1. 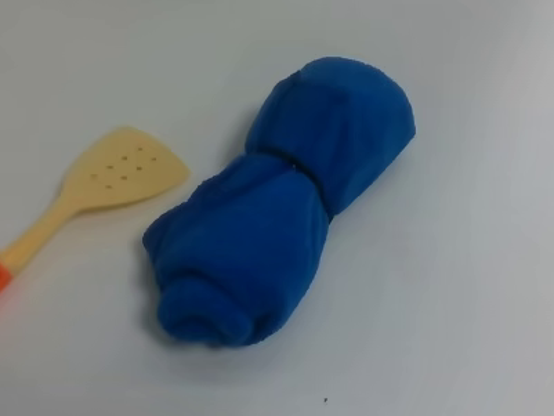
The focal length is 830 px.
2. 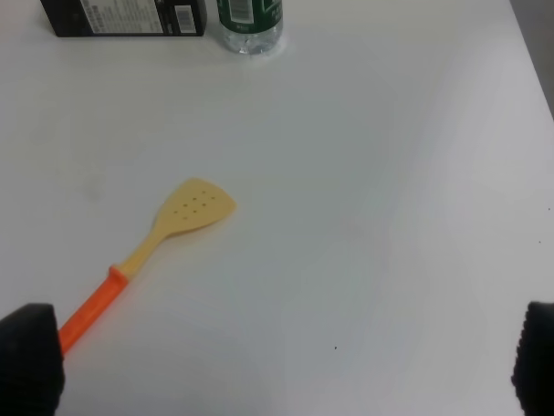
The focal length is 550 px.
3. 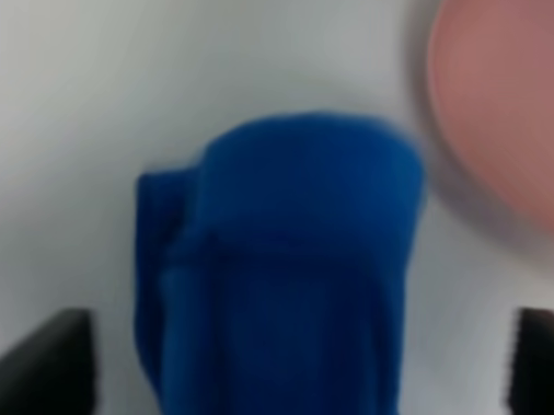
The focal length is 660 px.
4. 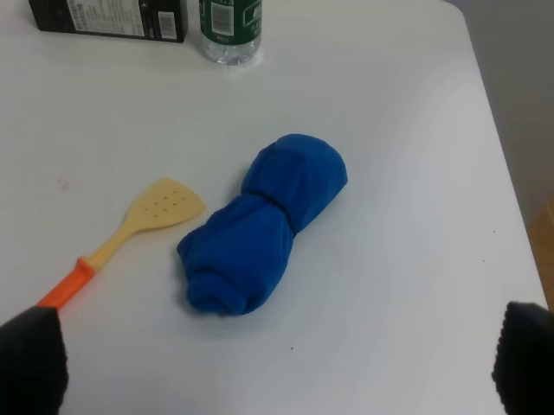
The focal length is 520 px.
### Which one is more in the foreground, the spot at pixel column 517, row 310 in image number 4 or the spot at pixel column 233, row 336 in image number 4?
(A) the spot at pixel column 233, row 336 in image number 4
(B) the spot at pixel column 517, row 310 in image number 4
B

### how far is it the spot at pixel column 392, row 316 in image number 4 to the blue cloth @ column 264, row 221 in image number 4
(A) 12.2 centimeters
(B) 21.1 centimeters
A

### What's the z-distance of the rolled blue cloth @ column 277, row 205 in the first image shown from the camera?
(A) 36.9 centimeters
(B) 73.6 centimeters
A

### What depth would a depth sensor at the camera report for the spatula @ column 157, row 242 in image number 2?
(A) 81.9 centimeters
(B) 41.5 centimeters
B

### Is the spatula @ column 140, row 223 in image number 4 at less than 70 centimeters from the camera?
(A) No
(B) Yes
B

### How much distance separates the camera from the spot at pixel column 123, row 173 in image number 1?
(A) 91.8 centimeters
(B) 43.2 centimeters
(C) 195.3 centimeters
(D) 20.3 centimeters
B

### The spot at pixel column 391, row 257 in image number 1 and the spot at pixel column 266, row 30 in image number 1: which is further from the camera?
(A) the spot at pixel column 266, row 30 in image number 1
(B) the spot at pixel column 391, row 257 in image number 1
A

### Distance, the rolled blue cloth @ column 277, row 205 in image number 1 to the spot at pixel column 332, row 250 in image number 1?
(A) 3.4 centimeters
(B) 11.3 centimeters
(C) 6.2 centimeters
C

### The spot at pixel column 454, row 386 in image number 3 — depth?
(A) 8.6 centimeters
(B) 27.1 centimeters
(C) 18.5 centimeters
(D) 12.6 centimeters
C

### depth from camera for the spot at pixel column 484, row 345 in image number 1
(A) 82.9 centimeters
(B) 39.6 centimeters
B

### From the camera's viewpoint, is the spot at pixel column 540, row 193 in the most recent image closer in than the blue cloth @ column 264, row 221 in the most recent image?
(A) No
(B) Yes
A

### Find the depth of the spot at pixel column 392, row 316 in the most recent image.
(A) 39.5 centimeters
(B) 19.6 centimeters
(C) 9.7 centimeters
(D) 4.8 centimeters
A

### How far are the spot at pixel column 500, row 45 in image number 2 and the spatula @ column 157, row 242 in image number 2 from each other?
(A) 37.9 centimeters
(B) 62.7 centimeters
A

